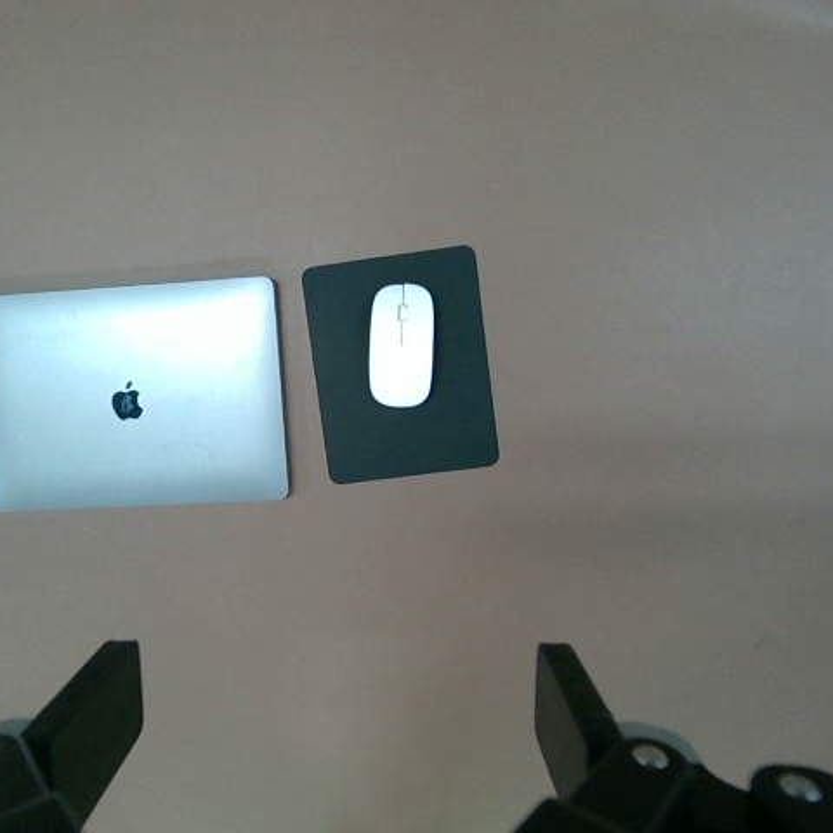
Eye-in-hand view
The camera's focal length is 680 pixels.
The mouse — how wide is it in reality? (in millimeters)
57 mm
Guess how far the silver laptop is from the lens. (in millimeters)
646 mm
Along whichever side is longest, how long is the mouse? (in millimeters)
113 mm
